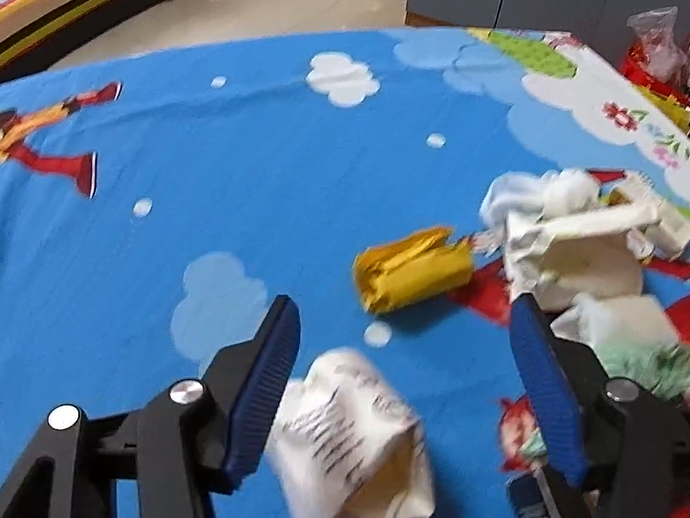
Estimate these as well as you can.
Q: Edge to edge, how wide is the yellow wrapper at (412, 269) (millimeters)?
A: I'd say 33 millimeters.
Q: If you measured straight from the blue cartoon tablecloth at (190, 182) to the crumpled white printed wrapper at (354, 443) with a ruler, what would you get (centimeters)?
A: approx 20.8 centimeters
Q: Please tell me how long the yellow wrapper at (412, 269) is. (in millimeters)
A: That's around 62 millimeters.
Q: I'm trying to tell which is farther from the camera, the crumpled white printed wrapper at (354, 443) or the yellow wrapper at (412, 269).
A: The yellow wrapper is the farther one.
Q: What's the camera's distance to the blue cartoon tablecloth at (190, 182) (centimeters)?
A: About 26.5 centimeters.
